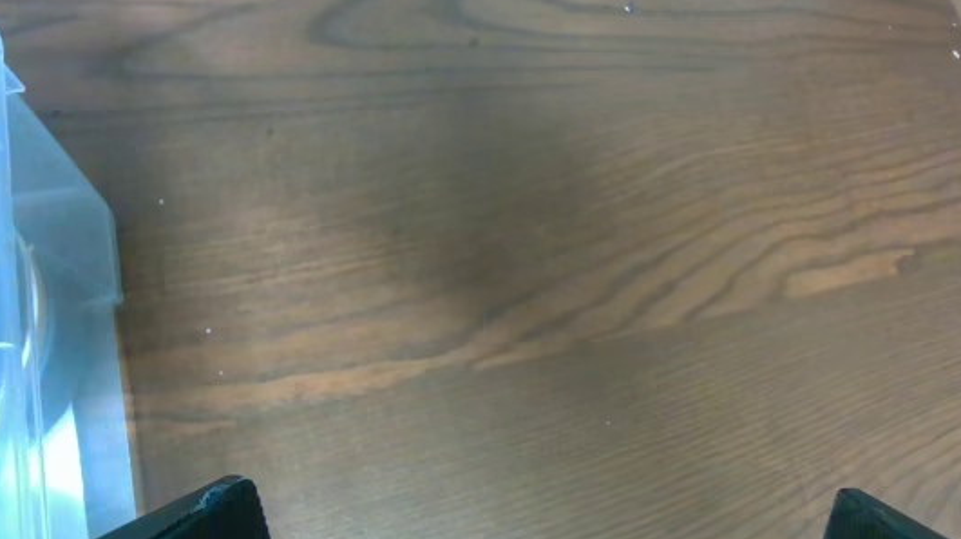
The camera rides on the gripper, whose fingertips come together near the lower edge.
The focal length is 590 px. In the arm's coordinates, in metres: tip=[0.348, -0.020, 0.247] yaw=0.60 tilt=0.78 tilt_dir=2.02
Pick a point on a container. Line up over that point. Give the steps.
Container: at (17, 321)
Where the gripper would land: (467, 525)
Error right in the picture: about -0.169 m
Error up in the picture: about 0.067 m
Picture right, in the arm's axes = (cos(yaw), sin(yaw)) = (cos(0.60), sin(0.60)) = (0.825, 0.565)
Picture up, in the arm's axes = (-sin(yaw), cos(yaw)) = (-0.565, 0.825)
Move = error right * picture right + error up * picture up = -0.169 * (0.825, 0.565) + 0.067 * (-0.565, 0.825) = (-0.177, -0.040) m
Target = tip + move = (0.348, -0.020) + (-0.177, -0.040) = (0.171, -0.060) m
Distance to move = sqrt((-0.177)^2 + (-0.040)^2) = 0.181 m
Lined up already (within 0.02 m)? 0.181 >= 0.02, so no
